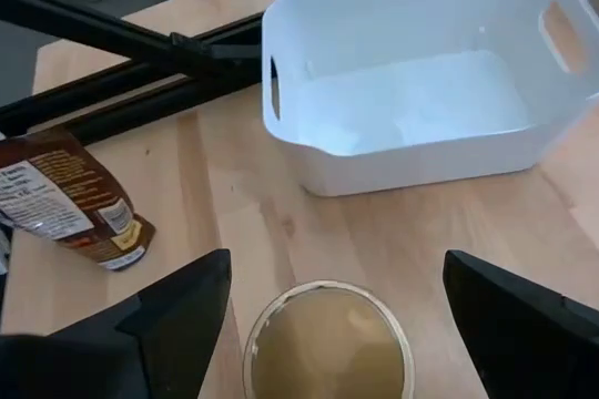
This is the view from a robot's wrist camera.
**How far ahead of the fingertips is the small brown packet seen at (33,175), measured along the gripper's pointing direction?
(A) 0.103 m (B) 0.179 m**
(A)

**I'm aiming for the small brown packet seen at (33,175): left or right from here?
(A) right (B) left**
(B)

